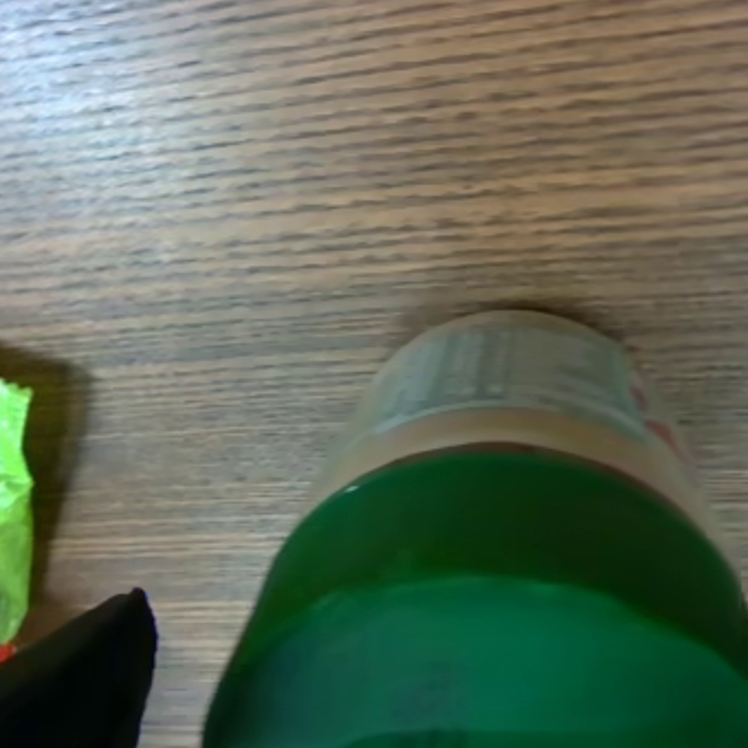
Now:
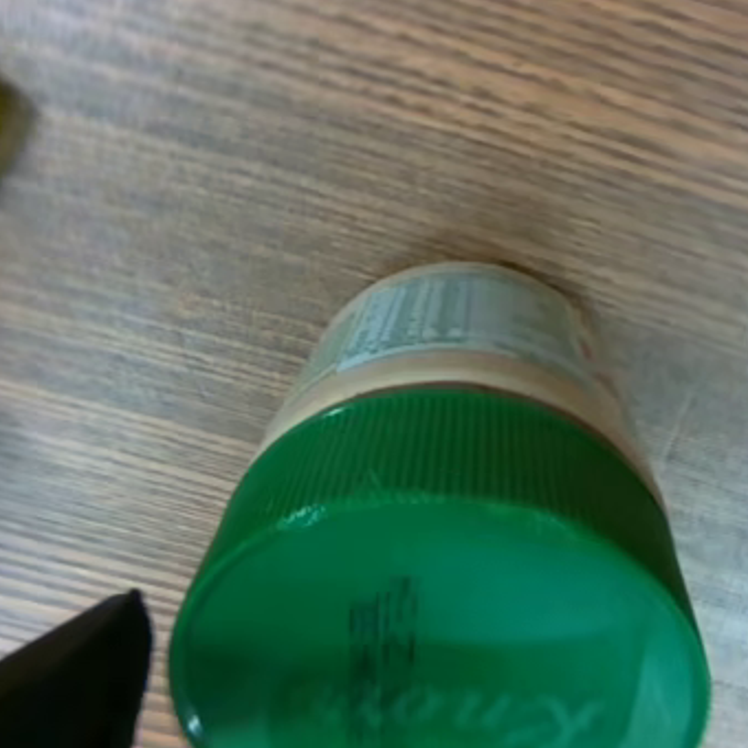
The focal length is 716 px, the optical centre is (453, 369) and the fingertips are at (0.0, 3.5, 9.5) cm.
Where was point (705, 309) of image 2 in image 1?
[744, 341]
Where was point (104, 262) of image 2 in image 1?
[182, 479]
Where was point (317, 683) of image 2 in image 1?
out of view
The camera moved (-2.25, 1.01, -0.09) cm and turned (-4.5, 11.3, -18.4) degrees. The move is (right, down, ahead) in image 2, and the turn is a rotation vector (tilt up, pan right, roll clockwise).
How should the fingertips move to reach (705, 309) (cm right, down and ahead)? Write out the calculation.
Same point in image 1: (744, 341)
Lens distortion: small
Without the rotation = (744, 341) rotated by (4.5, -11.3, 18.4) degrees = (595, 355)
Shift in x = 595 - 705 = -110 px
Pixels from centre = 595 - 453 = 142 px
Depth = (focal length · move right - pixels from centre · move ahead) / shift = (716 · (-2.25) - 142 · (-0.09)) / (-110) = (-1611 - (-12.78)) / (-110) = -1598.22 / (-110) = 14.5 cm
Right of the camera = (x - centre x) · depth / focal length = (705 - 453) · 14.5 / 716 = 5.1 cm
Down from the camera = (y - centre y) · depth / focal length = (309 - 369) · 14.5 / 716 = -1.2 cm
From the fingertips = (right, down, depth) - fingertips = (5.1, -1.2, 14.5) - (0.0, 3.5, 9.5) = (5.1, -4.7, 5.0) cm
Would the fingertips close on that exact spot? no
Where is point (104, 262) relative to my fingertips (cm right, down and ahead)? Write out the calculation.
Same point in image 1: (182, 479)
Lens distortion: small
Without the rotation = (182, 479) rotated by (4.5, -11.3, 18.4) degrees = (-6, 307)
Shift in x = -6 - 104 = -110 px
Pixels from centre = -6 - 453 = -459 px
Depth = (focal length · move right - pixels from centre · move ahead) / shift = (716 · (-2.25) - (-459) · (-0.09)) / (-110) = (-1611 - 41.31) / (-110) = -1652.31 / (-110) = 15.0 cm
Right of the camera = (x - centre x) · depth / focal length = (104 - 453) · 15.0 / 716 = -7.3 cm
Down from the camera = (y - centre y) · depth / focal length = (262 - 369) · 15.0 / 716 = -2.2 cm
From the fingertips = (right, down, depth) - fingertips = (-7.3, -2.2, 15.0) - (0.0, 3.5, 9.5) = (-7.3, -5.7, 5.5) cm
Would the fingertips close on that exact spot? no
